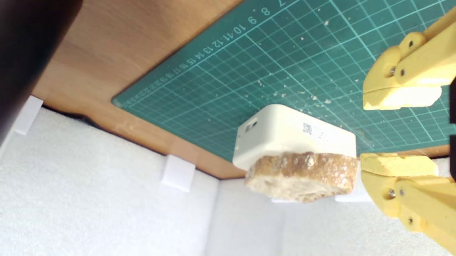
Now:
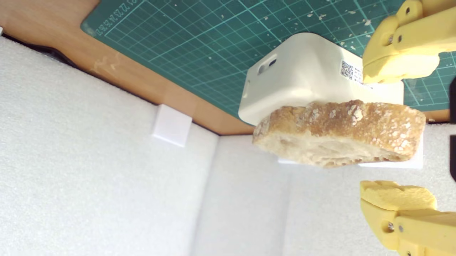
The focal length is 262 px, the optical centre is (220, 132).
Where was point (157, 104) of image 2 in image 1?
[165, 155]
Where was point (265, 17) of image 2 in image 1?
[246, 95]
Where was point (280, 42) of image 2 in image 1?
[258, 109]
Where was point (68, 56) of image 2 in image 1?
[96, 121]
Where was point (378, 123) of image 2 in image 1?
[324, 167]
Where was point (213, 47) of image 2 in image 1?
[211, 113]
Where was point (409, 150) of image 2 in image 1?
[348, 185]
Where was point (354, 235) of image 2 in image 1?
out of view
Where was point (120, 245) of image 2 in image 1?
out of view
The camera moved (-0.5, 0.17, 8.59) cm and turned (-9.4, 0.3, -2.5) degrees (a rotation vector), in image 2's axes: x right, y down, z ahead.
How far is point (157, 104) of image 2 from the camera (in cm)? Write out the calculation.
Match in image 1: (165, 155)
Lens distortion: small
Without the rotation = (165, 155) rotated by (9.4, -0.3, 2.5) degrees = (164, 109)
Disparity in x = 164 - 157 = 7 px, too small to triangulate
Depth by eye ≈ 50.8 cm
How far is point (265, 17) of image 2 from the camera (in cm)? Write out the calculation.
Match in image 1: (246, 95)
Lens distortion: small
Without the rotation = (246, 95) rotated by (9.4, -0.3, 2.5) degrees = (248, 51)
Disparity in y = 51 - 17 = 34 px
Pixels from centre = 51 - 132 = -81 px
Depth = (focal length * move down - pixels from centre * move ahead) / disparity = (262 * 0.17 - (-81) * 8.59) / 34 = (44.54 - (-695.79)) / 34 = 740.33 / 34 = 21.8 cm
